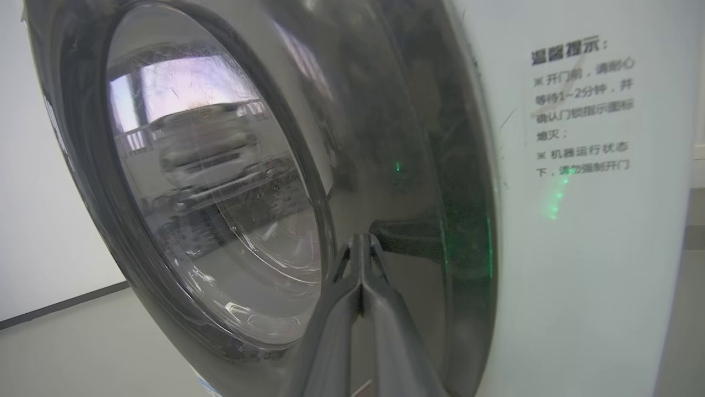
The spot at 45,263 and the spot at 141,377: distance? (Unit: inches) Digits only. -> 39.4
Compute the depth of the spot at 109,379 in camera coordinates. (Unit: inches) Digits only. -> 27.7
The spot at 45,263 — depth? (Unit: inches) Digits only. -> 46.3
Can you tell how far the spot at 141,377 is from the camera? (Unit: inches) Digits only. -> 26.8
